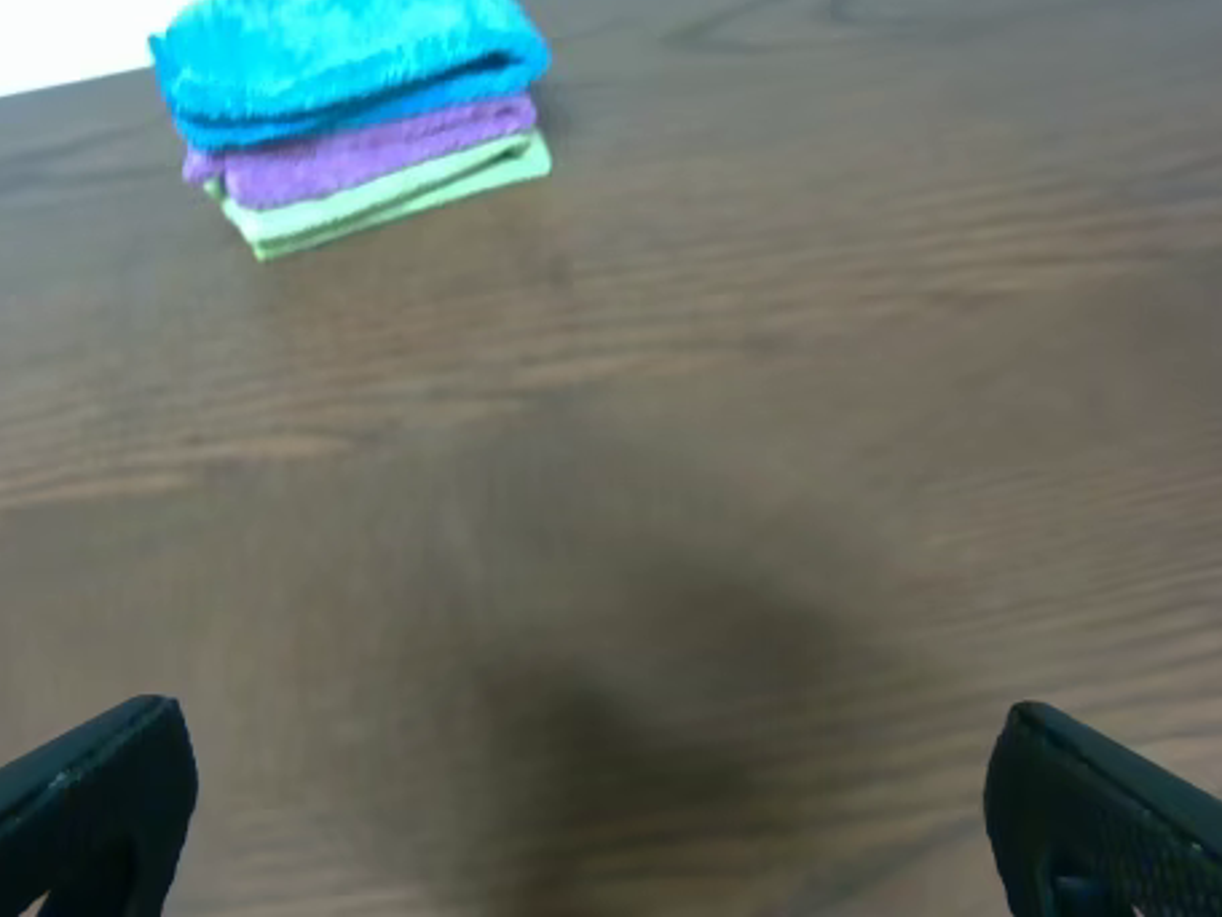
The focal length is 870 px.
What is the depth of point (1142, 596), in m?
0.27
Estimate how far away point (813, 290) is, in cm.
36.8
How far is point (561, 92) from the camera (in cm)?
48.4
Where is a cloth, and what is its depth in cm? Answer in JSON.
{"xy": [363, 54], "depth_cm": 36.4}
